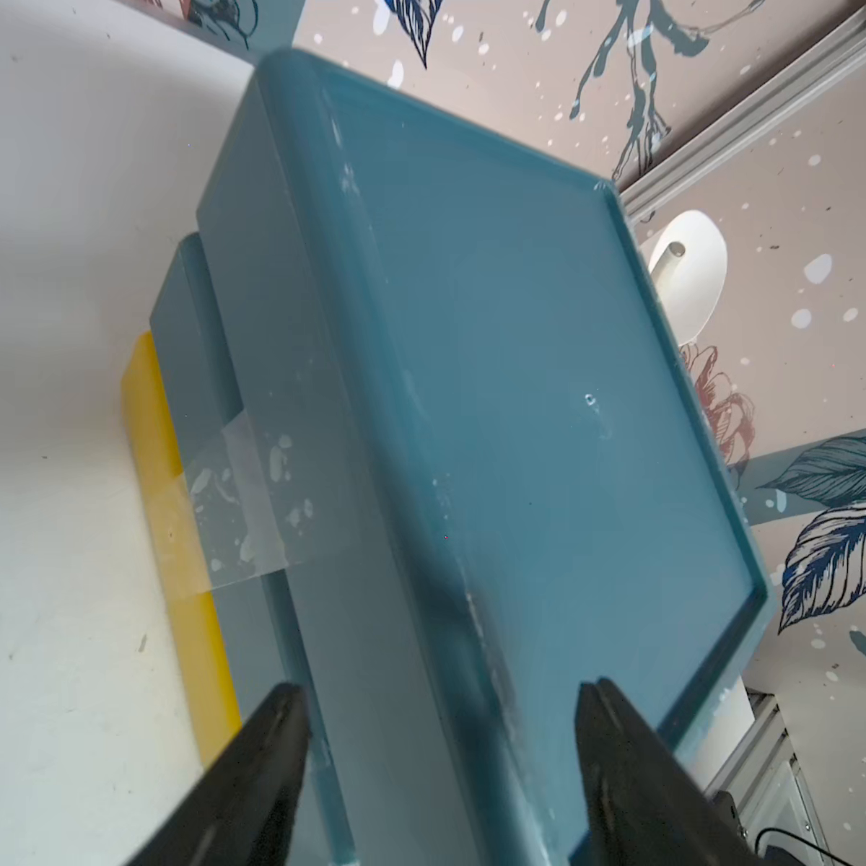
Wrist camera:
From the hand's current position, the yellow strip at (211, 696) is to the left.
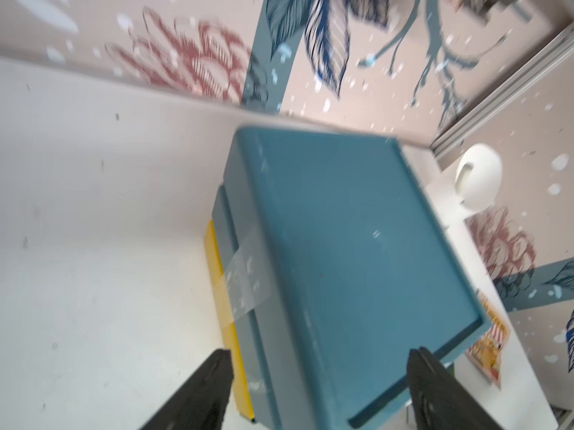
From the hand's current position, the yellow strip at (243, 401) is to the left.
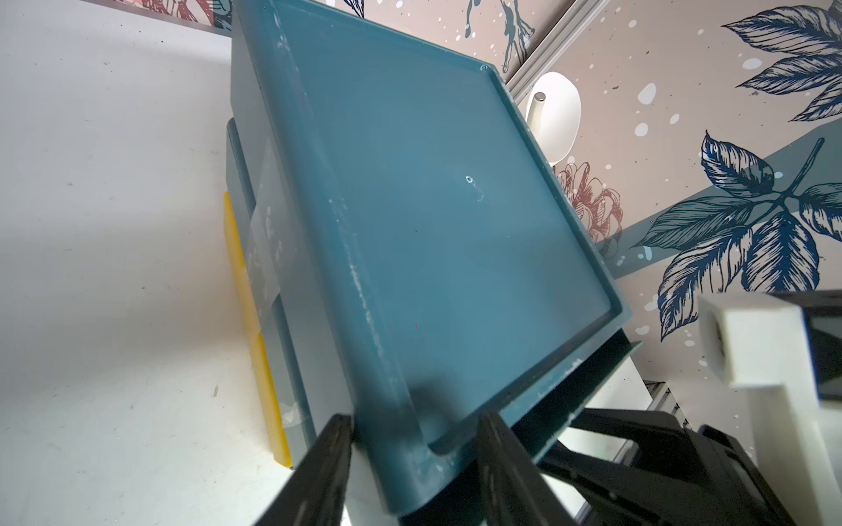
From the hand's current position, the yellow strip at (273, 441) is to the left.
